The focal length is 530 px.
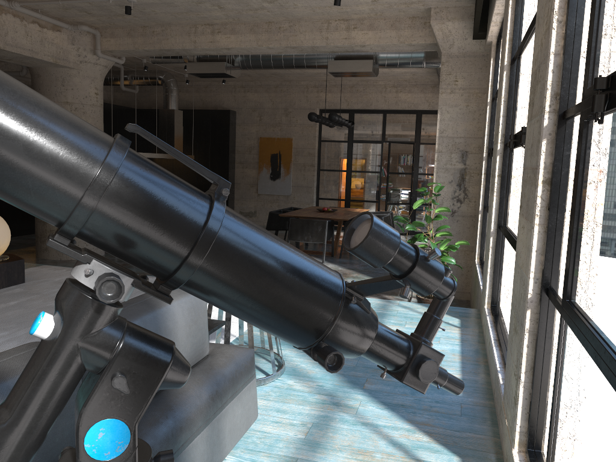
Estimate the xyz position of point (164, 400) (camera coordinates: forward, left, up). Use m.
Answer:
(1.89, 0.51, -0.60)

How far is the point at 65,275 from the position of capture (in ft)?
17.9

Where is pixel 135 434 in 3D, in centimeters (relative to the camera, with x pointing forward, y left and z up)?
(52, 17, -20)

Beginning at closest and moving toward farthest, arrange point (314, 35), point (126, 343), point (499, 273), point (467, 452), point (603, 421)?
point (126, 343) < point (603, 421) < point (467, 452) < point (499, 273) < point (314, 35)

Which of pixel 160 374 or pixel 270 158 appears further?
pixel 270 158

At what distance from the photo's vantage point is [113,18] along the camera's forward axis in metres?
7.69

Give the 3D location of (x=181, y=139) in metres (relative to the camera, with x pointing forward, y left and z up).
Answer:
(12.13, 2.87, 2.09)

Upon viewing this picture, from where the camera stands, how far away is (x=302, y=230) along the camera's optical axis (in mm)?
9327

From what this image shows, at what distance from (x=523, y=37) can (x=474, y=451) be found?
2.57 meters

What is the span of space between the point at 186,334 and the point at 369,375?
1.43 m

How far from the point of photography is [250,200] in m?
14.4

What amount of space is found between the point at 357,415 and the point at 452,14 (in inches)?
214

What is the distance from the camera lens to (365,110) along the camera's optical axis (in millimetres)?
13538

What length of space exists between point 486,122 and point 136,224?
622 centimetres

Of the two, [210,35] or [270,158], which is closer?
[210,35]

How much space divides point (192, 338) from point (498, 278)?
249cm

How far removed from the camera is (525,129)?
2823 millimetres

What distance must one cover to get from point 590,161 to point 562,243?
384mm

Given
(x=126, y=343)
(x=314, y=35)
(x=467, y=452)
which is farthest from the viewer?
(x=314, y=35)

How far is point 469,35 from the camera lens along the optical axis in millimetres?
6538

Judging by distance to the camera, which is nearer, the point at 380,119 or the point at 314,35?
the point at 314,35

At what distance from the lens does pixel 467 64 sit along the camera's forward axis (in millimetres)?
6676

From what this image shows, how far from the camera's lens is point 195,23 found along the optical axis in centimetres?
775
